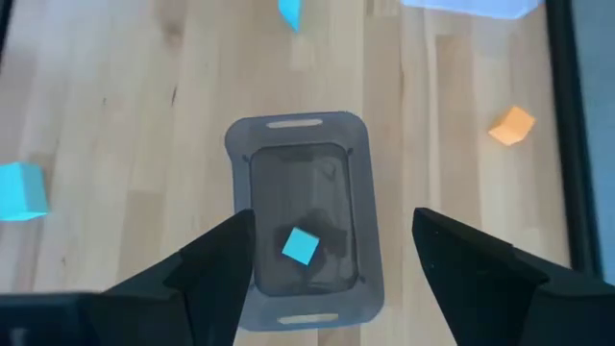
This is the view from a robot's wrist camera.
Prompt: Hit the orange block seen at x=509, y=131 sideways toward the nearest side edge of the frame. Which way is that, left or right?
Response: Right.

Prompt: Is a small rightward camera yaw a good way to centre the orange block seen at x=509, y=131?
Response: Yes.

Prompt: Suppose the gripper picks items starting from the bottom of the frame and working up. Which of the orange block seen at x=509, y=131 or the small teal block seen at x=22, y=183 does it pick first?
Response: The small teal block.

